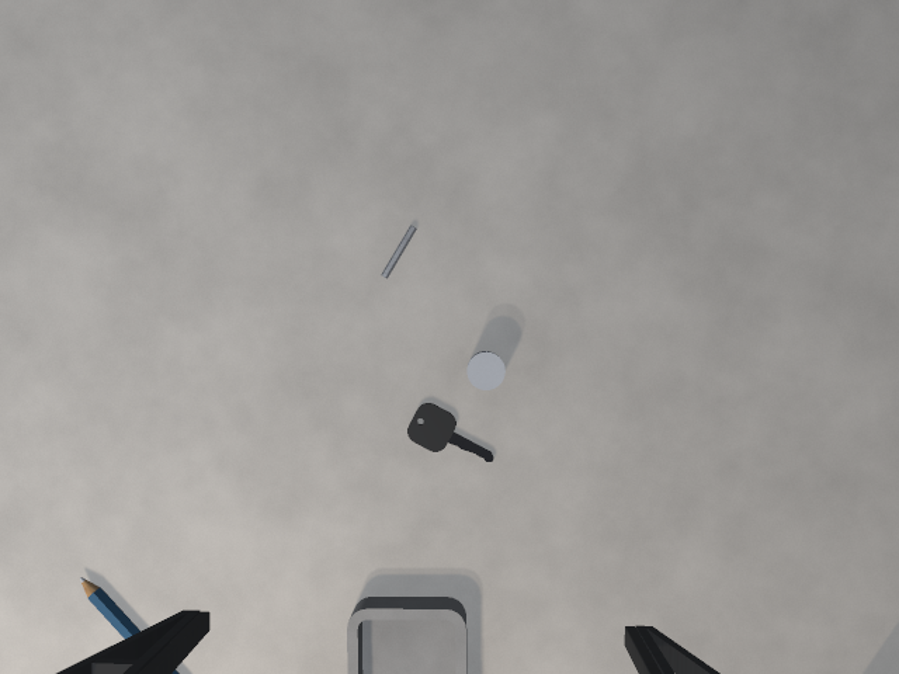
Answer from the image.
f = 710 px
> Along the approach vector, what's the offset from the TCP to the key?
26.3 cm in the pointing direction.
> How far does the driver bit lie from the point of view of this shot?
40.9 cm from the camera.
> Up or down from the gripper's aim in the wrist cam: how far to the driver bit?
Jog 10.9 cm up.
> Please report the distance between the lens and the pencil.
That's 41.3 cm.
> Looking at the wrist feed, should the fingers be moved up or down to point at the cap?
Camera frame says up.
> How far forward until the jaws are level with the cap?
24.5 cm from the fingertips.
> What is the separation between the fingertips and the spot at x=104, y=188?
It measures 36.8 cm.
